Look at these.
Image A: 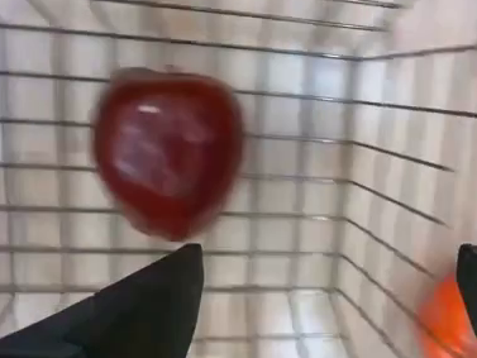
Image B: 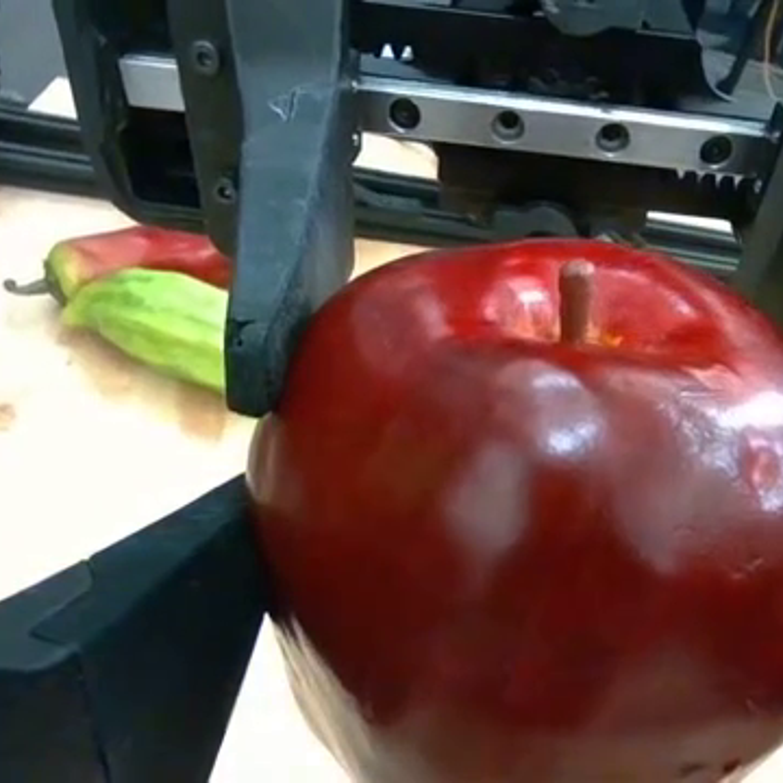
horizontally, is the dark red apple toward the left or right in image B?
Right.

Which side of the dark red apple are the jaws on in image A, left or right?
Right.

